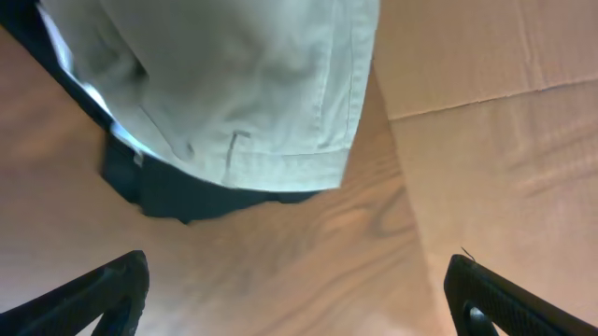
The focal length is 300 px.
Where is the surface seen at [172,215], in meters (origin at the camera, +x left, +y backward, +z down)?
(0.104, -0.254, 0.041)

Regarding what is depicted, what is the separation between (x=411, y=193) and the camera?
447 millimetres

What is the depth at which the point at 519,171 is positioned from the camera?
0.350 meters

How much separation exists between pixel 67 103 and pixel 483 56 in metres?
0.397

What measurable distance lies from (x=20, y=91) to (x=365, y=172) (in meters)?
0.343

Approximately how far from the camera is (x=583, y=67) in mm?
284

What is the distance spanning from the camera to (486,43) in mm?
326

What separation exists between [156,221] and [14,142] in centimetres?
10.7

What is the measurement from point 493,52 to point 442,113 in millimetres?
87

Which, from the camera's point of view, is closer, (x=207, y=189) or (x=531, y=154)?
(x=207, y=189)

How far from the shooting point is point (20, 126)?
0.202 m

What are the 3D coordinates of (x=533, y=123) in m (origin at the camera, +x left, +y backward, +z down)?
(-0.257, -0.325, -0.047)

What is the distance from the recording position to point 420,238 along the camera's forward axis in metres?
0.457

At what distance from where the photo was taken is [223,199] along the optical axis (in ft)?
0.905

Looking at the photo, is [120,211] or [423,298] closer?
[120,211]

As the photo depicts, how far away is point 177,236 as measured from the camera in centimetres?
25.8

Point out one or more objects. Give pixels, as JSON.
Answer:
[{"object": "light khaki-grey garment", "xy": [234, 84]}]

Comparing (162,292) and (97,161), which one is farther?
(162,292)
